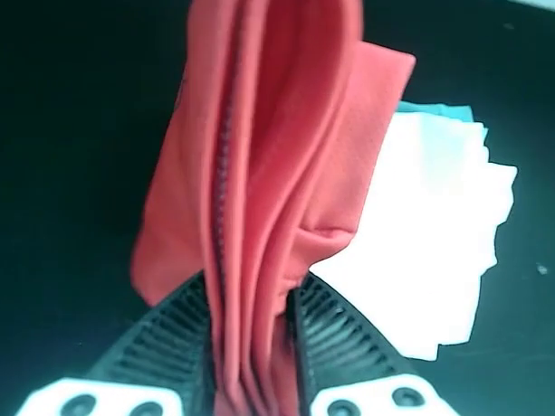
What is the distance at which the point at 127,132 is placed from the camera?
279mm

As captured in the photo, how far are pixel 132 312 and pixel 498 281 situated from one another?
0.268 meters

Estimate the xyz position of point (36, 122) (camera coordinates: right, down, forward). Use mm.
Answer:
(-156, -56, 269)

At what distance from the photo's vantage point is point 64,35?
28.1 cm

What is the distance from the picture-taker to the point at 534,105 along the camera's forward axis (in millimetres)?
344

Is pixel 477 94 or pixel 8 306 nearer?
pixel 8 306

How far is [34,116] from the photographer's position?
0.270 metres

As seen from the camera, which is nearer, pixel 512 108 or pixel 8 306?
pixel 8 306

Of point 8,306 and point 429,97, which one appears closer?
point 8,306

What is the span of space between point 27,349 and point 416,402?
0.253m

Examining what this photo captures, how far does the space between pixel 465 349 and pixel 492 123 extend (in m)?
0.181

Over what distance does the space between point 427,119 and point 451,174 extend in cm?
4.4

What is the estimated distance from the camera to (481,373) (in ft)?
0.989

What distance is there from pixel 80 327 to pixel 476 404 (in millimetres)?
281

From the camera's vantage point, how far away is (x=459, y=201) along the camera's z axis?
11.80 inches

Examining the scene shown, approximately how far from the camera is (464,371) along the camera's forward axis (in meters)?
0.299

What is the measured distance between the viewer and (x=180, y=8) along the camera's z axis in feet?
0.980

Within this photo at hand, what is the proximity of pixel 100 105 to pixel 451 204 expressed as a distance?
0.256 meters

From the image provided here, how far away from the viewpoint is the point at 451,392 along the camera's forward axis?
0.965ft

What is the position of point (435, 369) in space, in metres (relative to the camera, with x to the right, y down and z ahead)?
(0.114, 0.117, 0.294)

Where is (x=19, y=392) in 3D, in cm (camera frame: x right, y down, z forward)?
(-15.5, 11.1, 24.6)
